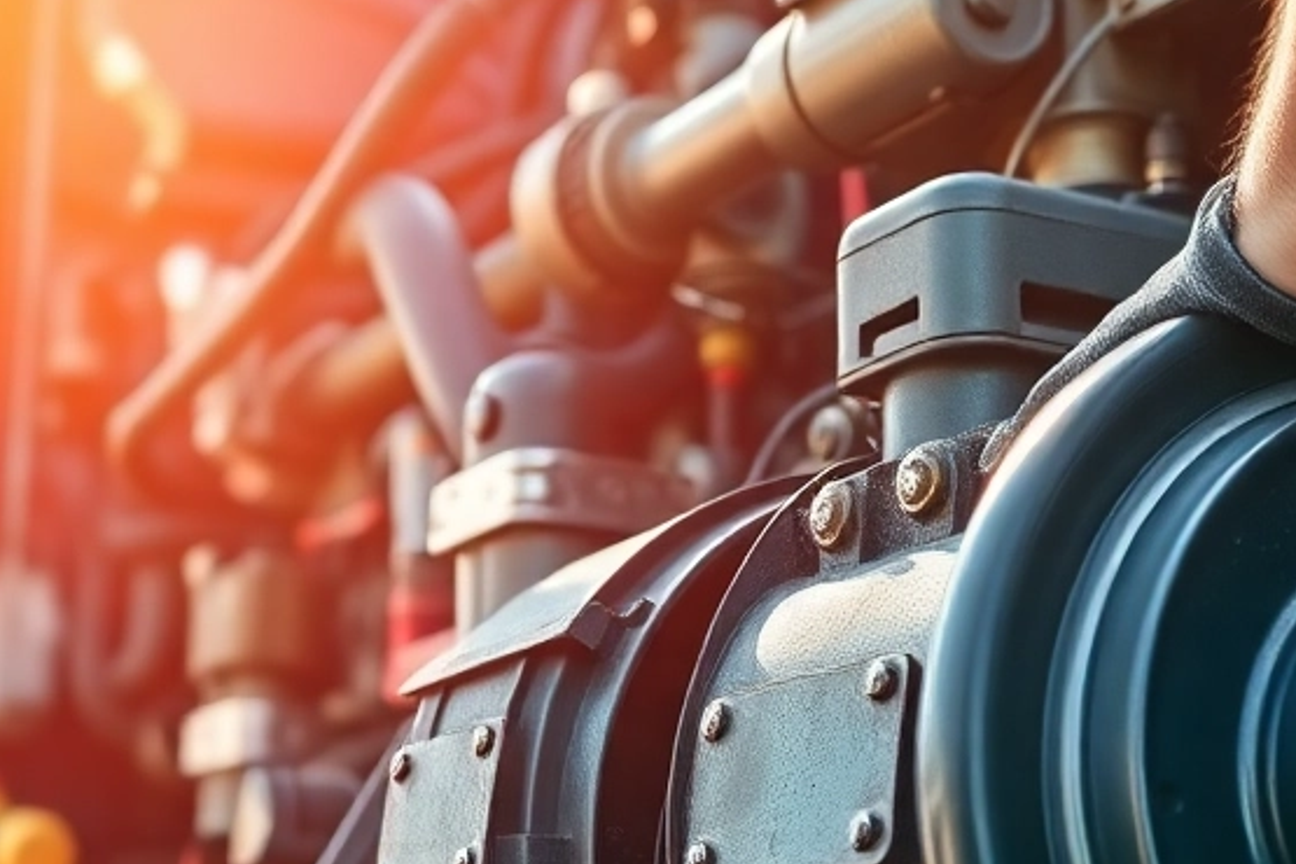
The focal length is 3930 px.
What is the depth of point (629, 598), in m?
1.582
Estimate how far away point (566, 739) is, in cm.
156.9
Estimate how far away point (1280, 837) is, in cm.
125.8
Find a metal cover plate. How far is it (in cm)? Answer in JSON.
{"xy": [799, 778], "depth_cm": 139.3}
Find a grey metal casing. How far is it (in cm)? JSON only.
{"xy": [981, 293], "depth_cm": 148.4}
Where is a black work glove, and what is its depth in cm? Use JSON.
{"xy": [1220, 295], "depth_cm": 130.6}
